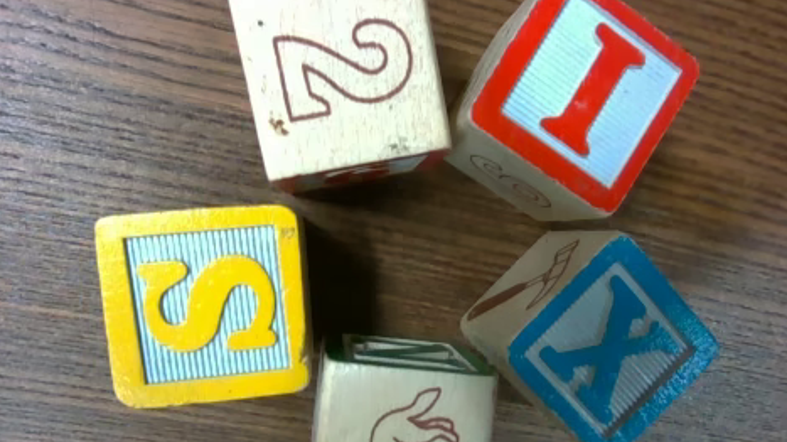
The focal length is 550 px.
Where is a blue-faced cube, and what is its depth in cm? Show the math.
Pixel: (583, 326)
Opposite edges: (529, 397), (657, 270)
Size in the image = √((657 - 529)² + (397 - 270)²) = 180 px
True size ≈ 3.0 cm
Depth = focal length × true size / size in the image = 550 × 3.0 / 180 = 9.2 cm
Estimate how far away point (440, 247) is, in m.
0.118
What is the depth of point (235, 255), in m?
0.083
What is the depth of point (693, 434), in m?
0.132
